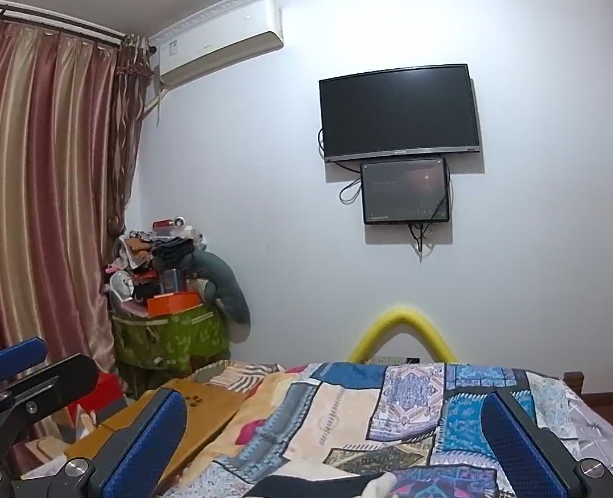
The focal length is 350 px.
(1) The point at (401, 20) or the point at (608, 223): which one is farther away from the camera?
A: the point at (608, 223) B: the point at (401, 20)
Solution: B
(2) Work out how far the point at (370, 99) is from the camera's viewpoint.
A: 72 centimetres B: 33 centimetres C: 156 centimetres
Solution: C
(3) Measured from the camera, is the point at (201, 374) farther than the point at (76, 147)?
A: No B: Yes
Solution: A
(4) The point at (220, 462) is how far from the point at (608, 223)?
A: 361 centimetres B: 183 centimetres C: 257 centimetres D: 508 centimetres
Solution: B
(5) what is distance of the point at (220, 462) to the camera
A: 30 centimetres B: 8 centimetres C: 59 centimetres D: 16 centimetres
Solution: C
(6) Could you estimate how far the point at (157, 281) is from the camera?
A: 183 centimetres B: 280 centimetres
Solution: A
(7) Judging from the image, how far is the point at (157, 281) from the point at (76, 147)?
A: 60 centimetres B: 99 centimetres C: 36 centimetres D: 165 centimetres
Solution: B
